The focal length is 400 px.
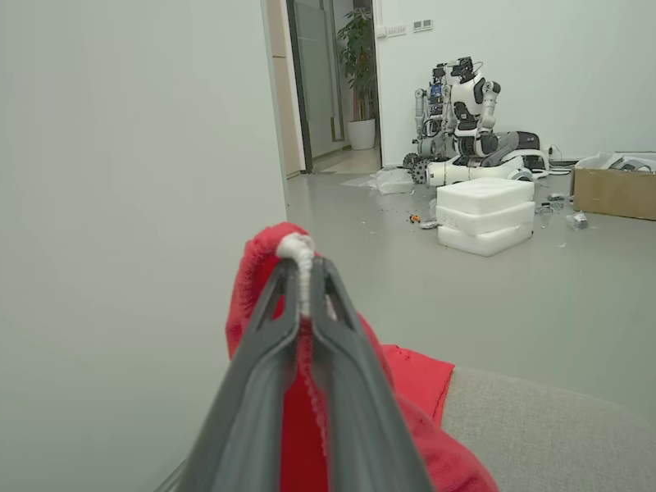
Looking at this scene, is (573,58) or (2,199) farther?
(573,58)

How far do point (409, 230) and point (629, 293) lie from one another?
1.118 meters

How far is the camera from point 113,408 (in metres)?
0.665

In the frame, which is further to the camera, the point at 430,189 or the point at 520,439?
the point at 430,189

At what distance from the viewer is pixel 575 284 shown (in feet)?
5.537

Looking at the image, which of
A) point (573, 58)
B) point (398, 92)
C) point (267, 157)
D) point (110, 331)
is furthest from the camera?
point (398, 92)

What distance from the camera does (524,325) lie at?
4.712ft

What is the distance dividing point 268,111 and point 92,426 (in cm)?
77.2

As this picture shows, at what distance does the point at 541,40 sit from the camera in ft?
10.473

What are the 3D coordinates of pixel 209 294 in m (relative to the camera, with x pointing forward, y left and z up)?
(0.862, 0.262, -0.108)

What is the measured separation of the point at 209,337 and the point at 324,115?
14.146ft

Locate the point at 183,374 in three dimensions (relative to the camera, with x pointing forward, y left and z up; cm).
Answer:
(81.4, 30.6, -27.2)

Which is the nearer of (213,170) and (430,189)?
(213,170)

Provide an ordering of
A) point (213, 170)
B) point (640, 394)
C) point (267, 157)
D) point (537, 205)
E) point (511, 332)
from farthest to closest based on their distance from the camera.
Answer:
point (537, 205), point (511, 332), point (640, 394), point (267, 157), point (213, 170)

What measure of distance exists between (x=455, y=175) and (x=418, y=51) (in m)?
1.581

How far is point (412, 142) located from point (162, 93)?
3.548 m

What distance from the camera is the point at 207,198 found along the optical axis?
32.65 inches

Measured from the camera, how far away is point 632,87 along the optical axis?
9.830 feet

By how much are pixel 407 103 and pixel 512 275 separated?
8.444 feet

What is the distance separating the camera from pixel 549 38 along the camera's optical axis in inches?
124.26

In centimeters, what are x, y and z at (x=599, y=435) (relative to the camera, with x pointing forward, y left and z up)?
(49.6, -32.6, -22.8)

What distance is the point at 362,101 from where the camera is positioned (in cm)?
507.3

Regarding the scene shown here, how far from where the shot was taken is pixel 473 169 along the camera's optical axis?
8.861ft
